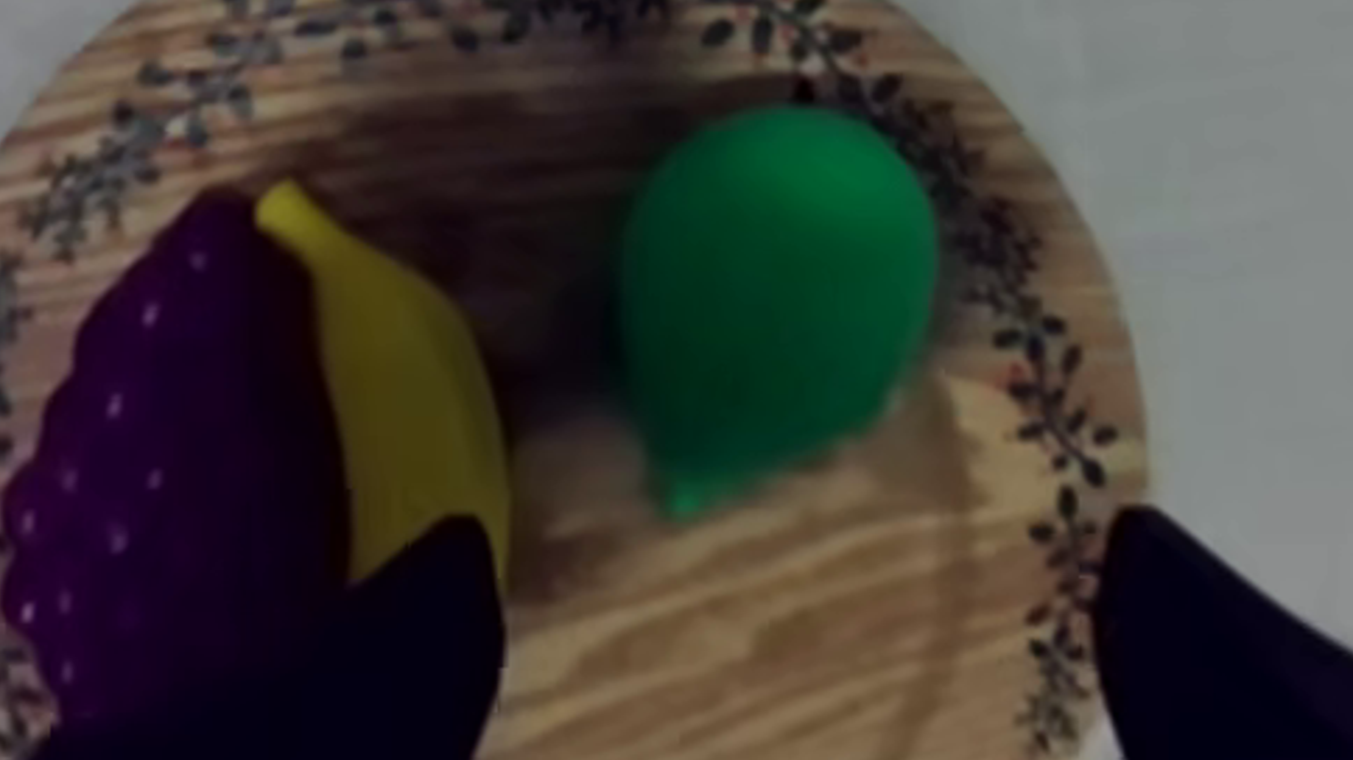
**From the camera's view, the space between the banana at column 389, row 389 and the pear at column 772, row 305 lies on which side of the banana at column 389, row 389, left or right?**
right

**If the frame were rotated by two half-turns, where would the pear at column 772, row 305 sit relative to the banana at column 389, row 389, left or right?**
right

